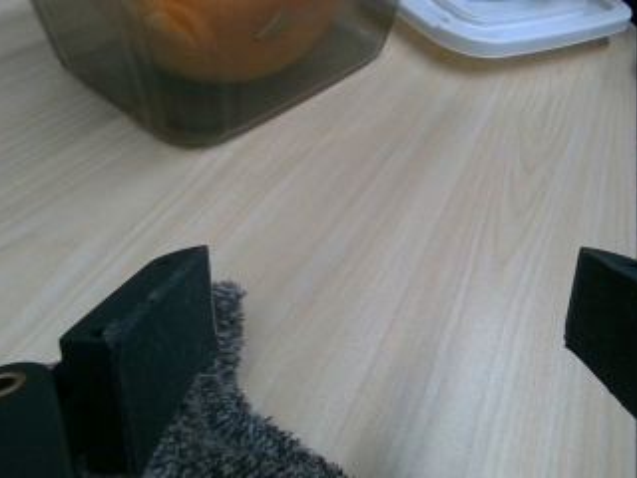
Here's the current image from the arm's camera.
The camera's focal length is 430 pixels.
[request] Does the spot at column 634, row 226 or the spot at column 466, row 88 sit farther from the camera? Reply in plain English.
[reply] The spot at column 466, row 88 is the farther one.
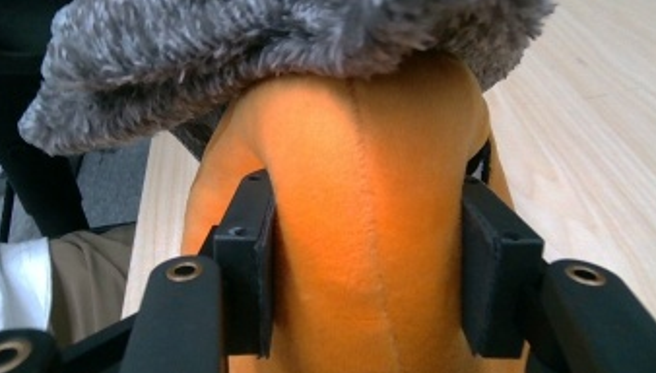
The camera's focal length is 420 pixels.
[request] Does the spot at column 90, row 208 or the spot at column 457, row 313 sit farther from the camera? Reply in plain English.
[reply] The spot at column 90, row 208 is the farther one.
